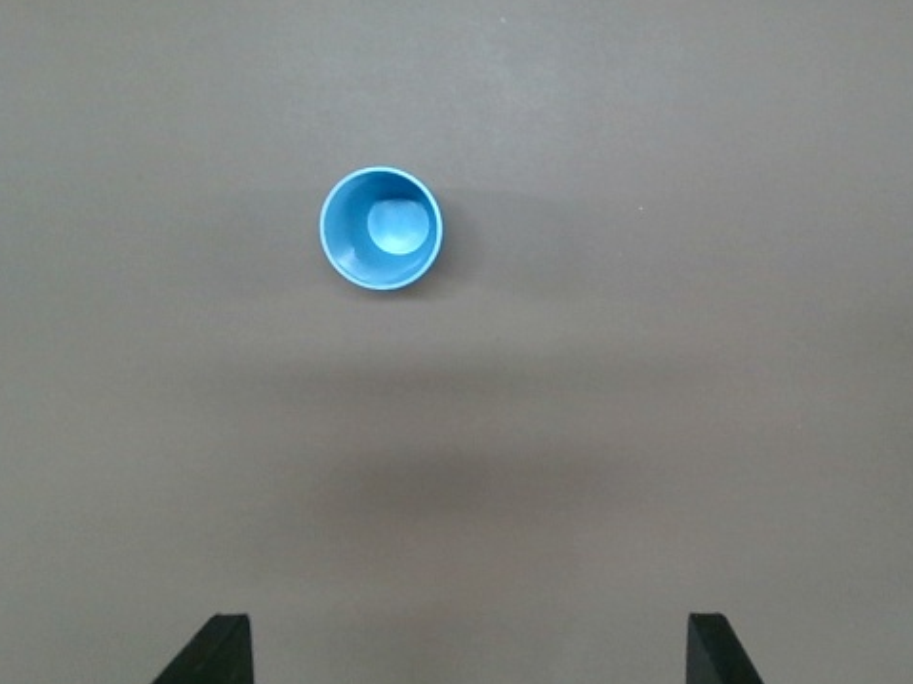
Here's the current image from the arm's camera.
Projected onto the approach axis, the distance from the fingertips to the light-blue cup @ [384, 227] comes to 41.9 centimetres.
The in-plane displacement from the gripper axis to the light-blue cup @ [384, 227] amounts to 9.4 centimetres left and 12.1 centimetres up.
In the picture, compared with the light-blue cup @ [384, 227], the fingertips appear lower.
